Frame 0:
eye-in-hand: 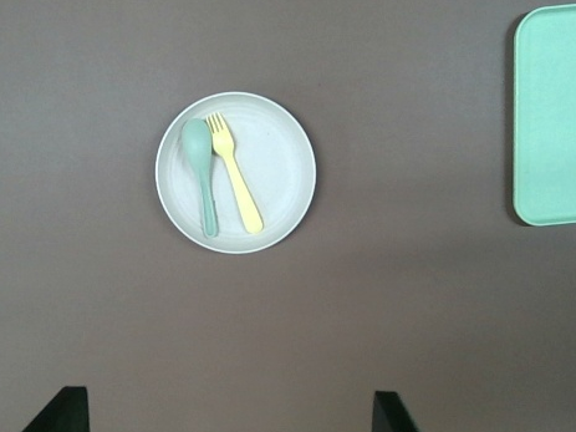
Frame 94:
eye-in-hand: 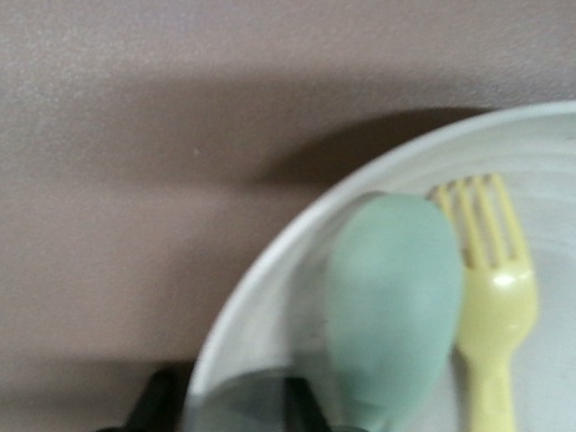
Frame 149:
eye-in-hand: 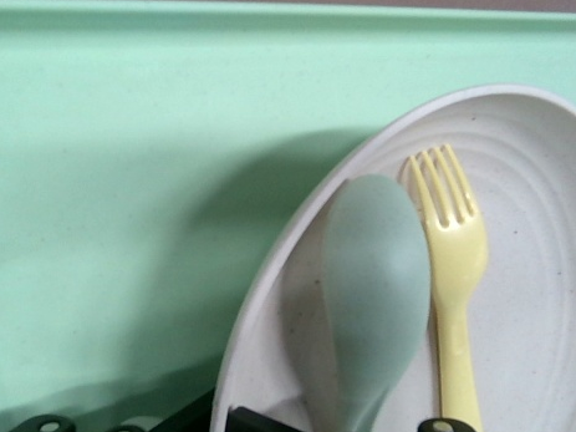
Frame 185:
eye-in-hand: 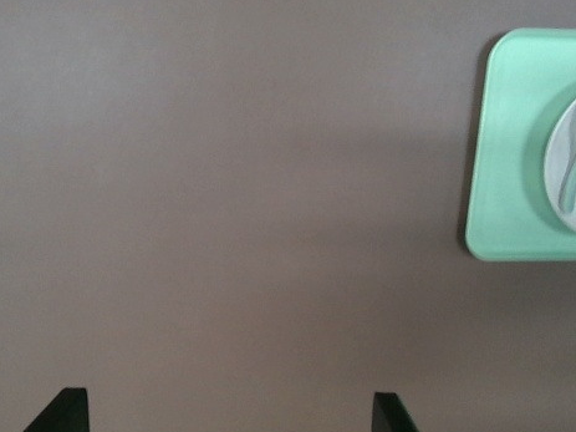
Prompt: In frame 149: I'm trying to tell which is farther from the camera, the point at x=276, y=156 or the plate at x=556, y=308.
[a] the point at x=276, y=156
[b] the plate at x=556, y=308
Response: b

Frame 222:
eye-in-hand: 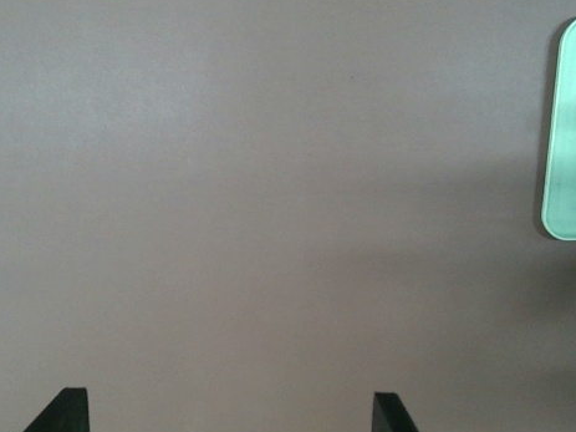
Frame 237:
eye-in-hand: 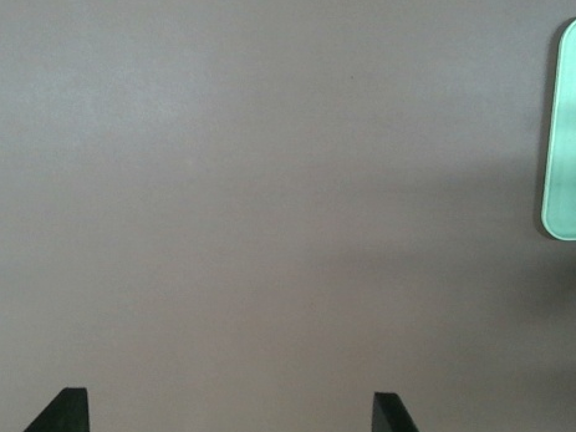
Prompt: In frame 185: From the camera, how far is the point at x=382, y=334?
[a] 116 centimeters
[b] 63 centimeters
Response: b

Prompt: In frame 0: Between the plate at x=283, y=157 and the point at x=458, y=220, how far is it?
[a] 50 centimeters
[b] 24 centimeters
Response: b

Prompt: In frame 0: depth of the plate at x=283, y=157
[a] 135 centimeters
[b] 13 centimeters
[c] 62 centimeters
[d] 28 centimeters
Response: c

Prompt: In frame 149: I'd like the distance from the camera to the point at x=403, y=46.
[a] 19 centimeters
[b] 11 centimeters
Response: a

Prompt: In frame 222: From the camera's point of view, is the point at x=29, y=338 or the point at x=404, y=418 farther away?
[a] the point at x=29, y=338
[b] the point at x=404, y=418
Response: a

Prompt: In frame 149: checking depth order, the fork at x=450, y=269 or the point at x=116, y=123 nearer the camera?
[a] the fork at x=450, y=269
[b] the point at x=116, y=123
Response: b

